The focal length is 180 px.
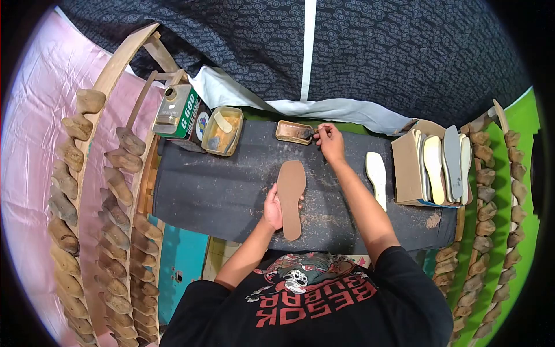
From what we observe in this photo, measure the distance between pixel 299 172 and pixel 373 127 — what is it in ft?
2.20

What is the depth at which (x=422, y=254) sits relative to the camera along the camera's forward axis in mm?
724

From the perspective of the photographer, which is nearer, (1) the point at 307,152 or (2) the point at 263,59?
(2) the point at 263,59

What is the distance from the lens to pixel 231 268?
0.43m

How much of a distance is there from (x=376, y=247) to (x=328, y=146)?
0.998 feet

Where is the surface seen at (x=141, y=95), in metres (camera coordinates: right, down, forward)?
(-0.566, -0.338, 0.558)

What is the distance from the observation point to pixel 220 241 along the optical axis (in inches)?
55.44

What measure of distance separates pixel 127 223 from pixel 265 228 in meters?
0.47

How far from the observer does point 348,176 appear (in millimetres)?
448

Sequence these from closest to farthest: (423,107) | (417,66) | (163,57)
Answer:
(417,66), (163,57), (423,107)

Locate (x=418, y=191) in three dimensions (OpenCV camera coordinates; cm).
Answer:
(47.2, 5.6, 43.0)

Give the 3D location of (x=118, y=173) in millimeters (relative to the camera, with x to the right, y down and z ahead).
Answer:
(-602, -3, 501)

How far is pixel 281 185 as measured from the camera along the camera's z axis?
529 mm

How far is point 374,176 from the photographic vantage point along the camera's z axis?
1.966 ft

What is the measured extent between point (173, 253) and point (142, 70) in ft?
3.32

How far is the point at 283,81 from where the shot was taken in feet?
2.07

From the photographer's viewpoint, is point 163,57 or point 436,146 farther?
point 163,57

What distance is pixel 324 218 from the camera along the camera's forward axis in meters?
0.59

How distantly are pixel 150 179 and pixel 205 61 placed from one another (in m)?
0.58

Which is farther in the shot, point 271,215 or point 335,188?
point 335,188

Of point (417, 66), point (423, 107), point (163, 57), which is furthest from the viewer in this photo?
point (423, 107)

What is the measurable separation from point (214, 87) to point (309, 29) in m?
0.51

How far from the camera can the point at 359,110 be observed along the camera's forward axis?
77.9 cm
